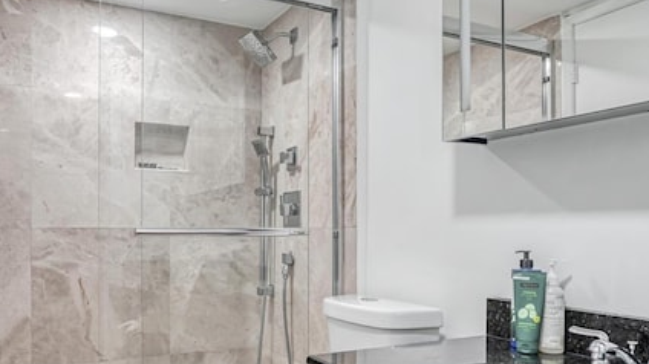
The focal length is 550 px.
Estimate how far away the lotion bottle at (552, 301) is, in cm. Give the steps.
Edge pixels: (555, 259), (548, 354)
Actual size ≈ 22.4 cm
Apparent size = √((555 - 548)² + (354 - 259)²) = 95 px
Depth = focal length × actual size / apparent size = 550 × 22.4 / 95 = 129.7 cm
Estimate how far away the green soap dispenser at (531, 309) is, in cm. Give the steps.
Edge pixels: (528, 251), (528, 355)
Actual size ≈ 25.2 cm
Apparent size = 355 - 251 = 104 px
Depth = focal length × actual size / apparent size = 550 × 25.2 / 104 = 133.3 cm
